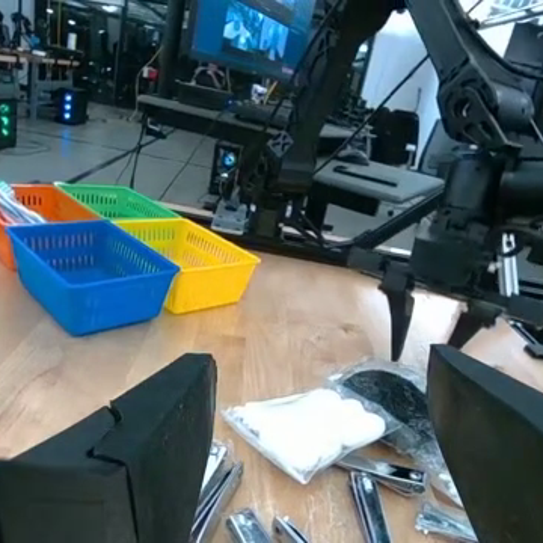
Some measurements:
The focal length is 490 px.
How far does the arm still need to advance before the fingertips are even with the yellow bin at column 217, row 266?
approximately 15.2 inches

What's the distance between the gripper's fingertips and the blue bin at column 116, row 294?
approximately 14.2 inches

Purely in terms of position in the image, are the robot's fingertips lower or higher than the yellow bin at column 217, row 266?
lower

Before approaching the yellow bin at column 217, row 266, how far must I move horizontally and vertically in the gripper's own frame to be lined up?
left: 2.7 inches, then down: 4.3 inches

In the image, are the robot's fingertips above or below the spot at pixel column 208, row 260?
below

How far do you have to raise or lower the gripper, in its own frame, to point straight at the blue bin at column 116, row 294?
down: 4.3 inches

